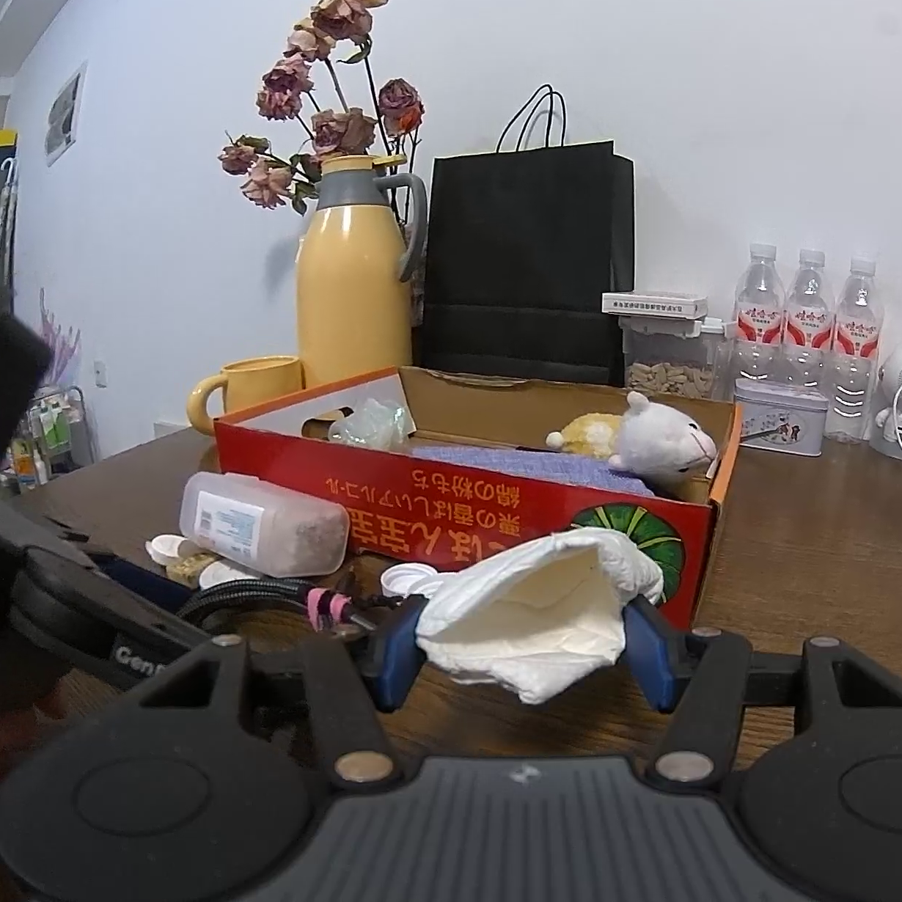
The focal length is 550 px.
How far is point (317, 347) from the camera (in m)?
0.572
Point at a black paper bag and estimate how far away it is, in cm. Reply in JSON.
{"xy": [532, 235], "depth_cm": 59.8}
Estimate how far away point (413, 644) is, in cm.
11.4
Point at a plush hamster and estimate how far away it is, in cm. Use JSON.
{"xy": [654, 443], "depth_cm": 32.1}
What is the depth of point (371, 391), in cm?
48.7
